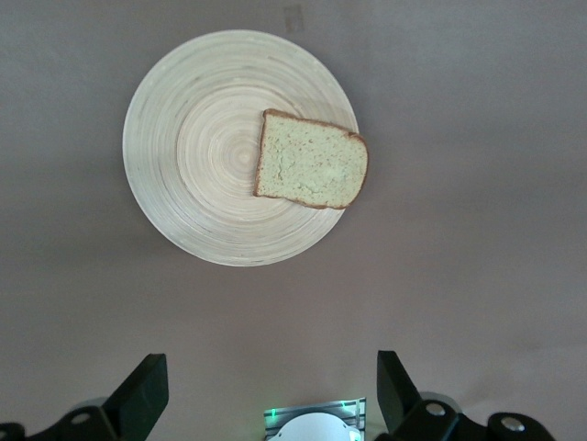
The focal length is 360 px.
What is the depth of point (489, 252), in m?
0.588
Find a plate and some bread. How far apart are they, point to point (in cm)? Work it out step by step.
Plate: pixel (194, 115), depth: about 45.8 cm
Bread: pixel (313, 161), depth: about 46.2 cm
Gap across the image: about 16.4 cm
Depth gap = 46.2 - 45.8 = 0.4 cm
Distance = sqrt(gap across the image^2 + depth gap^2) = sqrt(16.4^2 + 0.4^2) = 16.4 cm
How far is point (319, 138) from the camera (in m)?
0.451
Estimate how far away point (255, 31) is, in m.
0.411
